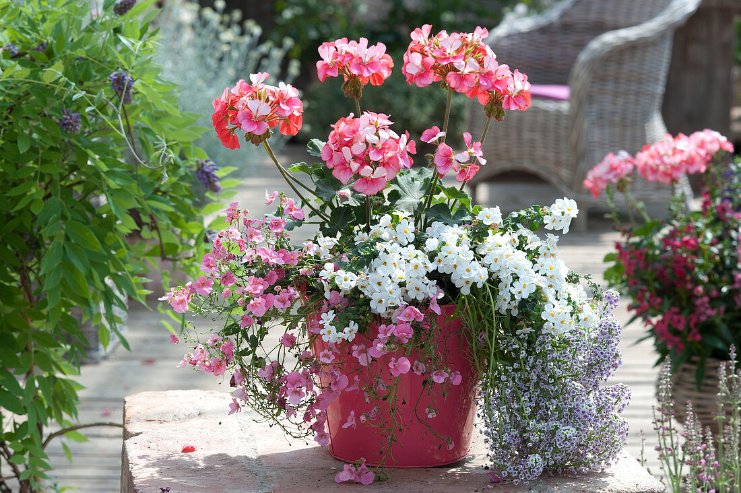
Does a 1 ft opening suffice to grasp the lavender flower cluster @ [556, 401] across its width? Yep
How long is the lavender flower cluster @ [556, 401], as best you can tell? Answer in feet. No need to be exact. 1 ft
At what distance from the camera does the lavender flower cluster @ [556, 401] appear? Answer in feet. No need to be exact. 6 ft
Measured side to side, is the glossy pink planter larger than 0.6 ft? Yep
